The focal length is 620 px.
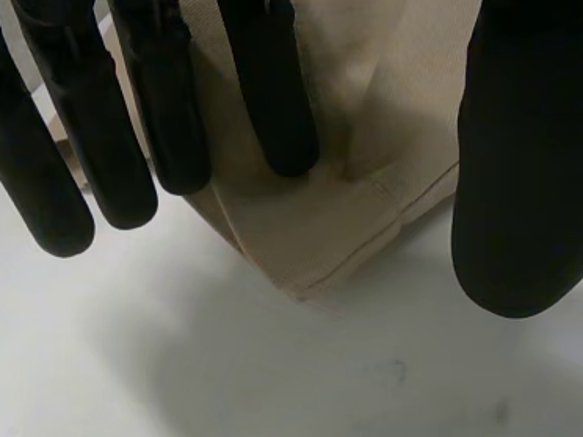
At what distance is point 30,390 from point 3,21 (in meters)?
0.474

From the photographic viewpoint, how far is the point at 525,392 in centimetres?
11.6

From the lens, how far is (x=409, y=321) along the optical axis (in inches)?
5.63

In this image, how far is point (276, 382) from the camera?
153 mm

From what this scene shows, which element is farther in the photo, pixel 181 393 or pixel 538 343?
pixel 181 393

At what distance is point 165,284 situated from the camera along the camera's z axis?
215 millimetres

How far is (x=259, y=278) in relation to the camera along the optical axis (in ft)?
0.612

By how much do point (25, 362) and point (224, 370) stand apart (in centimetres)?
11.4

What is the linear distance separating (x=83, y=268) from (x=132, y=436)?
111mm

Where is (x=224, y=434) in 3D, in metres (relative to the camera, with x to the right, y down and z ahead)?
(-0.017, 0.055, 0.150)

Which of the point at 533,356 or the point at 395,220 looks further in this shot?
the point at 395,220

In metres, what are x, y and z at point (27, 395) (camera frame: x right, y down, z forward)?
(-0.099, 0.066, 0.219)

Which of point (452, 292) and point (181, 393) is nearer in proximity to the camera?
point (452, 292)

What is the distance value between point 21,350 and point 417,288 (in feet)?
0.585

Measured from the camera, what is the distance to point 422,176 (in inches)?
6.45

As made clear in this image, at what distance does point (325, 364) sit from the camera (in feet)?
0.486

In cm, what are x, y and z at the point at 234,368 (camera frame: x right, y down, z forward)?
(-1.6, 4.1, 16.5)

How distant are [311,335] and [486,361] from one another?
1.85 inches

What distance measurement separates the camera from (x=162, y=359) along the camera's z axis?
0.187 m

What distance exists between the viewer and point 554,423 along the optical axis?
109 mm
